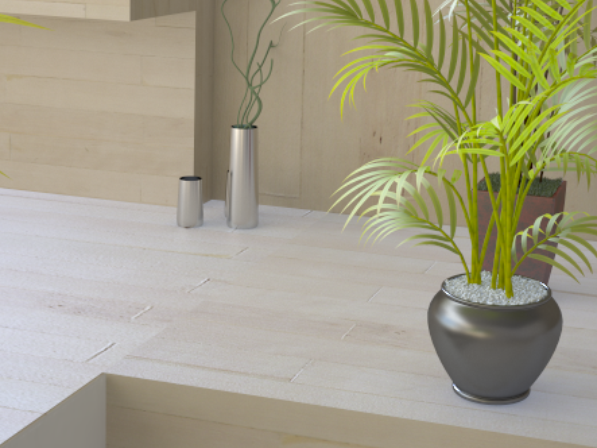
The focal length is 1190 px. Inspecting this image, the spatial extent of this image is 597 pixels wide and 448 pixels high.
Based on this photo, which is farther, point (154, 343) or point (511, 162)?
point (154, 343)

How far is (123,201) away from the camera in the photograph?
3735 mm

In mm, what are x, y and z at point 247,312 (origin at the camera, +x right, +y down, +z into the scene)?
(-113, 197, 2768)

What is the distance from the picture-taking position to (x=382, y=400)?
2297 mm

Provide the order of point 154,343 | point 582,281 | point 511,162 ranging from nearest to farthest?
point 511,162, point 154,343, point 582,281

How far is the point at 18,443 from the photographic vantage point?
2.15m

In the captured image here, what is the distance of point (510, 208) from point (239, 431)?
0.67 meters

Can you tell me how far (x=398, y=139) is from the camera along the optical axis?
139 inches

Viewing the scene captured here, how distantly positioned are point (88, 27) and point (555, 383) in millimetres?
1932

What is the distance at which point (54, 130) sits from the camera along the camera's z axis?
148 inches

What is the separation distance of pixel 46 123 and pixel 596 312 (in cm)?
184

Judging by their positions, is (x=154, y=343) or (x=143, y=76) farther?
(x=143, y=76)

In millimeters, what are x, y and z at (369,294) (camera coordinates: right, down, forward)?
(173, 168, 2896)

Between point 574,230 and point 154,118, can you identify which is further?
point 154,118

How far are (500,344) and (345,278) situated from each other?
0.88m

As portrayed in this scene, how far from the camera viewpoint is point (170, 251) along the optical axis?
3.22m

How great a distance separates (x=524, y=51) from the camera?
6.80ft

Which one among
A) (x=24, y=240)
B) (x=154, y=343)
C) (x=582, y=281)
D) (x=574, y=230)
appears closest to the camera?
(x=574, y=230)

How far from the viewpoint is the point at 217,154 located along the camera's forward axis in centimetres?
374

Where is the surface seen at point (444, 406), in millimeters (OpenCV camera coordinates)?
(274, 339, 2267)

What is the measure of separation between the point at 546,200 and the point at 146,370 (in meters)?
0.99

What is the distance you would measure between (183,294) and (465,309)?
35.0 inches

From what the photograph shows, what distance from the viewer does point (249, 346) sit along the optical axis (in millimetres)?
2564
